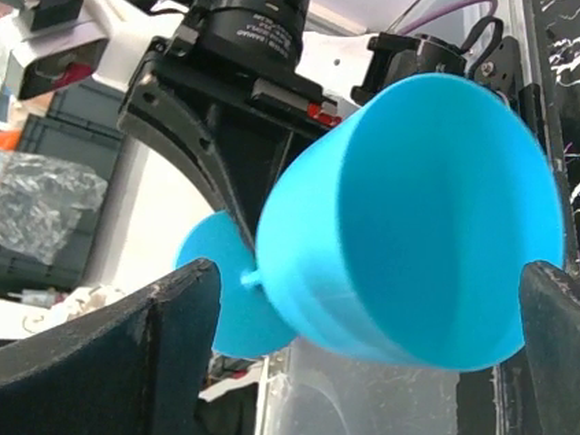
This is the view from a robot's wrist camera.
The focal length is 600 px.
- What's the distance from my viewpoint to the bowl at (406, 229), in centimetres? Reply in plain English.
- The bowl at (406, 229) is at a depth of 15.2 cm.
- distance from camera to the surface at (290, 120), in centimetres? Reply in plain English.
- The surface at (290, 120) sits 30.9 cm from the camera.
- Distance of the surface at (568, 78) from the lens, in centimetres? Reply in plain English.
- The estimated depth of the surface at (568, 78) from the camera is 48.1 cm.
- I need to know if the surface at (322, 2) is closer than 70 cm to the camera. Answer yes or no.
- no
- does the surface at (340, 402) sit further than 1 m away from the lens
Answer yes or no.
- no
